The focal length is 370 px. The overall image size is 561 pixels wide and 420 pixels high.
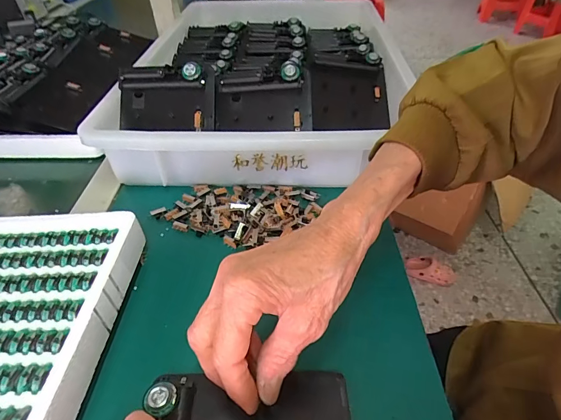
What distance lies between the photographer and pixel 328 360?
0.264 meters

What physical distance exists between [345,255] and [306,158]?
0.192 m

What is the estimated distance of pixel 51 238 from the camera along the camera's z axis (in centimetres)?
32.8

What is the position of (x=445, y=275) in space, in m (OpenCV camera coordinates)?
(0.555, 0.221, 1.234)

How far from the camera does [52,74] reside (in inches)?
21.07

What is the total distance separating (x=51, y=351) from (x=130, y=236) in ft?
0.344

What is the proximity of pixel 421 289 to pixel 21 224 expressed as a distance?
1149 millimetres

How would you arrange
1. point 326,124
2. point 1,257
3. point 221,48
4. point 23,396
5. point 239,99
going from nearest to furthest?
1. point 23,396
2. point 1,257
3. point 239,99
4. point 326,124
5. point 221,48

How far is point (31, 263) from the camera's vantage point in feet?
1.011

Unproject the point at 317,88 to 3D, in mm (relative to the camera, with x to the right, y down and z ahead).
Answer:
(51, -169, 510)

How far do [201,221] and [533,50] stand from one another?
1.023 feet

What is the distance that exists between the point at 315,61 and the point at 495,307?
3.417ft

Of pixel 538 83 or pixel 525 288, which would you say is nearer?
pixel 538 83

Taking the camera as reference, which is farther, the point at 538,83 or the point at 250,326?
the point at 538,83

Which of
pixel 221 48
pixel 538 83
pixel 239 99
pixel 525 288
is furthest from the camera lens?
pixel 525 288

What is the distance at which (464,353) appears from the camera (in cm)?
39.4

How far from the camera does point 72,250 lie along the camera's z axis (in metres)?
0.314

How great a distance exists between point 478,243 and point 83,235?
4.586 feet

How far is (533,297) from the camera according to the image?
118.4 cm

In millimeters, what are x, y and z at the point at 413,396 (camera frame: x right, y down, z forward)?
(90, 126, 248)

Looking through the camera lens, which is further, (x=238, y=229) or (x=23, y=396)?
(x=238, y=229)

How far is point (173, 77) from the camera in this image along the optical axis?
1.390 feet

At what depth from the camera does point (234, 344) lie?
0.200 meters
